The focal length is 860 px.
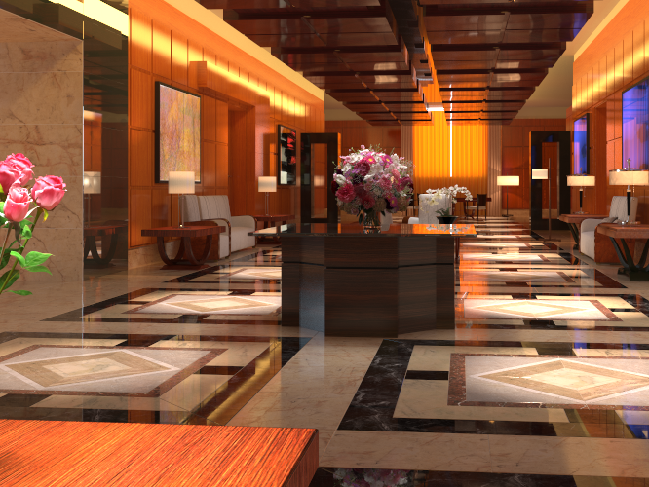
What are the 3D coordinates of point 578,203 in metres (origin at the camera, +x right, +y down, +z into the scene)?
(5.61, -0.89, 18.83)

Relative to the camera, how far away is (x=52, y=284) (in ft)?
31.6

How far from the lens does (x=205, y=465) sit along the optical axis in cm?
167

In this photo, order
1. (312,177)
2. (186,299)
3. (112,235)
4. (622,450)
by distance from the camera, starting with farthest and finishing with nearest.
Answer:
(312,177), (112,235), (186,299), (622,450)

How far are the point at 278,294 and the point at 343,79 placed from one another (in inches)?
379

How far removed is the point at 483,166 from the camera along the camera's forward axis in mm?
32955

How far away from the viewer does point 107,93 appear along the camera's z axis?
10.6 m

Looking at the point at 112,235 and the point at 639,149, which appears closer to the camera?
the point at 112,235

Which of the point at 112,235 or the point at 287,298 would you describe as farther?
the point at 112,235

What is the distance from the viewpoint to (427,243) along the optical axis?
639 cm

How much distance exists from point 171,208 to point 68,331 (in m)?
6.71

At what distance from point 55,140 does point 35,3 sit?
1765 mm

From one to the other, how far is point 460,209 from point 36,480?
32.3 meters

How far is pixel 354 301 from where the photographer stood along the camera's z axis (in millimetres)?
6159

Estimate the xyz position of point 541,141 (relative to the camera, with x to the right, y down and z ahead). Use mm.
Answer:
(5472, -2565, 21446)

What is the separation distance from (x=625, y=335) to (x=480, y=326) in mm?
1058

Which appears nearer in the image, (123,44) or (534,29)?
(123,44)

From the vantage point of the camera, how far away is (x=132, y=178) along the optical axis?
1154 centimetres

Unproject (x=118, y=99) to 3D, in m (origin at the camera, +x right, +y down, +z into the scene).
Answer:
(-2.58, -1.81, 10.88)

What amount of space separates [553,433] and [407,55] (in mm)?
12626

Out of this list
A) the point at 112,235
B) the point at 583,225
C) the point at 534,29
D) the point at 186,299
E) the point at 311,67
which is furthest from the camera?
the point at 311,67

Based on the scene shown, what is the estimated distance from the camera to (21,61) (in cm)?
998

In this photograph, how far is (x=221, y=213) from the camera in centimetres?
1450
